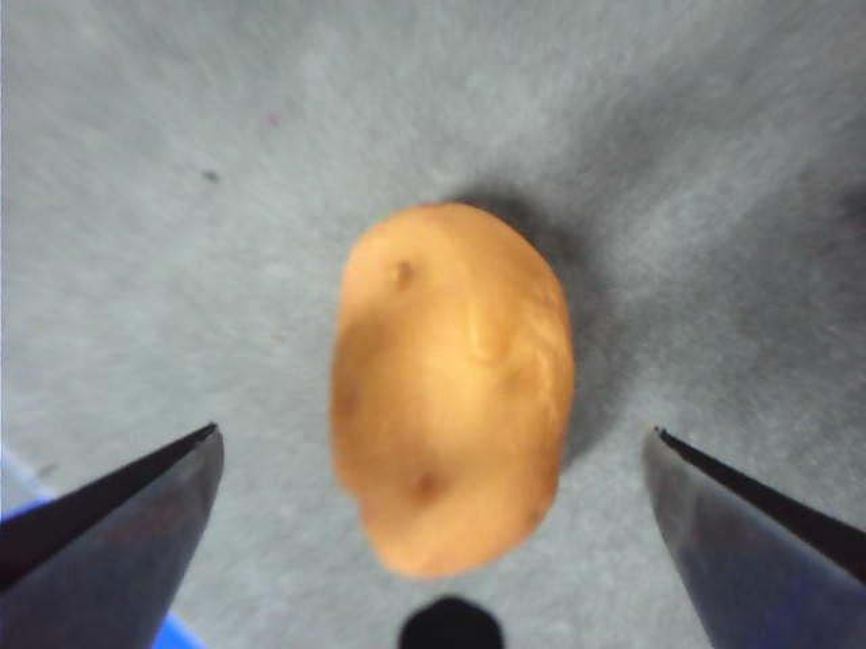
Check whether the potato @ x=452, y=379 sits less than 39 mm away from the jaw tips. yes
